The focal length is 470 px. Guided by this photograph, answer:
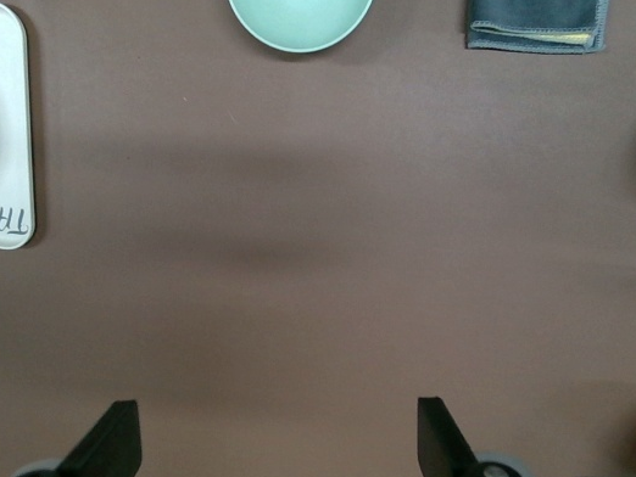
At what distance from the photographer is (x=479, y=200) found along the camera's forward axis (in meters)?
0.451

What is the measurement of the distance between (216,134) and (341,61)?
141 millimetres

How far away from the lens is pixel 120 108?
472mm

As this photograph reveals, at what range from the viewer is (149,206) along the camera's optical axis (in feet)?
1.617

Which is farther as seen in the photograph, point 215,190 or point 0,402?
point 0,402

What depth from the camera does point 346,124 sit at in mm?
449

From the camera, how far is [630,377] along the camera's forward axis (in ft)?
1.557

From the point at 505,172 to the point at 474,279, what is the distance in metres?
0.108

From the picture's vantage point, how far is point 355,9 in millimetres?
410

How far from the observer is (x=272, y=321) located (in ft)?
1.662

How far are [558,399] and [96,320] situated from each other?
50.8cm

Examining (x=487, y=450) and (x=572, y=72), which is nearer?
(x=572, y=72)

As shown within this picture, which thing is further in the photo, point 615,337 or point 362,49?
point 615,337

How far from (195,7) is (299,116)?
141 mm

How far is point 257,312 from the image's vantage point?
0.506 metres

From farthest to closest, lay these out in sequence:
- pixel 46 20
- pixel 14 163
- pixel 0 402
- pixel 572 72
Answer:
pixel 0 402, pixel 14 163, pixel 46 20, pixel 572 72

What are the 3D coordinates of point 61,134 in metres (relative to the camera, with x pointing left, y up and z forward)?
(0.269, 0.109, 0.485)

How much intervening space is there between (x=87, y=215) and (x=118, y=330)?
0.134 metres

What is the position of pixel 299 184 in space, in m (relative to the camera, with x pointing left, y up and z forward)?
(0.019, 0.054, 0.468)

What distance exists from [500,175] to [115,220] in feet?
1.296

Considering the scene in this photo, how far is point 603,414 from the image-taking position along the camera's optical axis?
0.487 m

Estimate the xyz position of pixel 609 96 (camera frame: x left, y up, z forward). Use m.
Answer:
(-0.258, 0.126, 0.416)

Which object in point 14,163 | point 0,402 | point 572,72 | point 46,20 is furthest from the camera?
point 0,402
